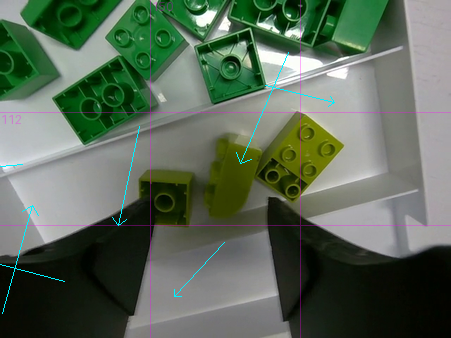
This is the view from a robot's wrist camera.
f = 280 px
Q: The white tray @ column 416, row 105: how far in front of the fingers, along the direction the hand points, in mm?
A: Approximately 36 mm.
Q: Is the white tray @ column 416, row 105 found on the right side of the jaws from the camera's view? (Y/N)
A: Y.
